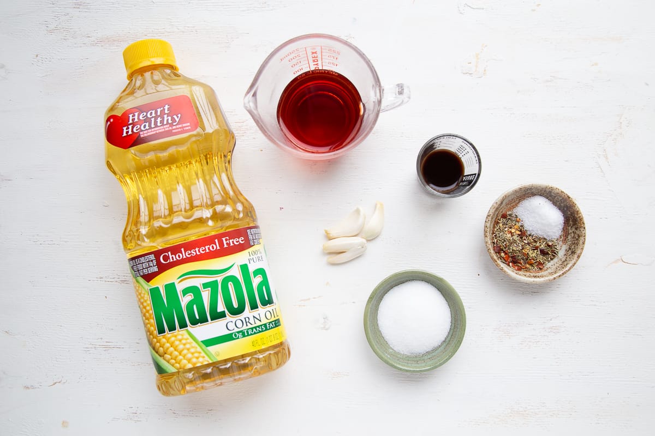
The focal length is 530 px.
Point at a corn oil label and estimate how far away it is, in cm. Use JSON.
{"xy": [207, 299], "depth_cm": 37.8}
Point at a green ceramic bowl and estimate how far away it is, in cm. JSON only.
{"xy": [429, 356], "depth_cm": 42.7}
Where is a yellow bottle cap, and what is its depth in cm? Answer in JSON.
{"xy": [148, 55], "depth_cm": 39.1}
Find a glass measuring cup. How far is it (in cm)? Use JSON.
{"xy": [334, 109], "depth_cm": 42.3}
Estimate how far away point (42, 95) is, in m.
0.45
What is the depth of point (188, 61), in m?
0.45
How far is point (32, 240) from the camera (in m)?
0.45
